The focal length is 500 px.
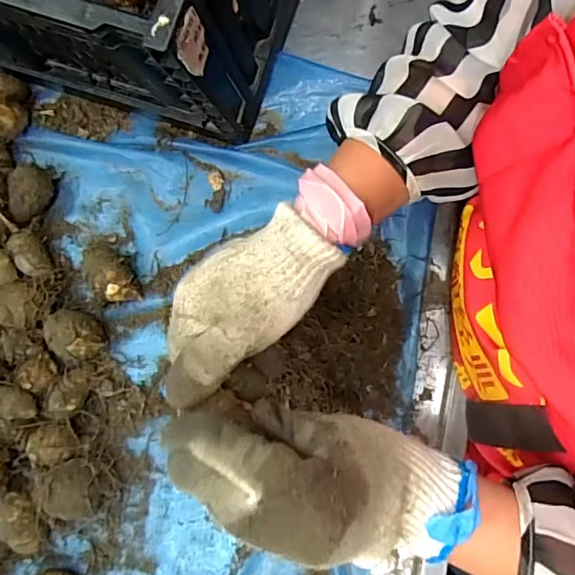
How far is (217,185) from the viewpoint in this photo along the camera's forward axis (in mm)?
484

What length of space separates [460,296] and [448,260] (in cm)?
10.1

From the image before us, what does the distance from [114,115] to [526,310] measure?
0.422 metres

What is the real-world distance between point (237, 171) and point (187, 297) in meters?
0.216

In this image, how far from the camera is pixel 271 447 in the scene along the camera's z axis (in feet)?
0.917

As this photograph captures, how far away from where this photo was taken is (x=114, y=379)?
46.7 centimetres

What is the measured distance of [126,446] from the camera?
465mm

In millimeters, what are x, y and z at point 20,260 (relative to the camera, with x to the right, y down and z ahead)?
(-238, -26, 463)

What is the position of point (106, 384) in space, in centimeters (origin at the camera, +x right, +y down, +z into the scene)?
(-15.8, 8.3, 46.2)

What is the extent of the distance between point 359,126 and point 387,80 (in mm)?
42

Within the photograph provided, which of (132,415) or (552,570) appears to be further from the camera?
(132,415)

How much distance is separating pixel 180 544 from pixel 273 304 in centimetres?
27.3

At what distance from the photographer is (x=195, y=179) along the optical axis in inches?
19.32

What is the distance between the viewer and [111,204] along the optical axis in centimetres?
49.6

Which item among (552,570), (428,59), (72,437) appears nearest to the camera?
(552,570)

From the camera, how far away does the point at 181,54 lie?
28.5 cm

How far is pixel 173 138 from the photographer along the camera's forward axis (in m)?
0.478

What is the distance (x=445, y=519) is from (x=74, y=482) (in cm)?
29.8

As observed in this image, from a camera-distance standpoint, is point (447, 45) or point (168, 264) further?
point (168, 264)

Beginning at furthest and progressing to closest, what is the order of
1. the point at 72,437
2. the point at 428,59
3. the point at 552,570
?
the point at 72,437, the point at 428,59, the point at 552,570

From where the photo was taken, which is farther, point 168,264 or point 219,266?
point 168,264

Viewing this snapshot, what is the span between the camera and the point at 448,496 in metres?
0.290

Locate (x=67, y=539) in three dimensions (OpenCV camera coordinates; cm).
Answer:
(-18.6, 21.1, 46.3)
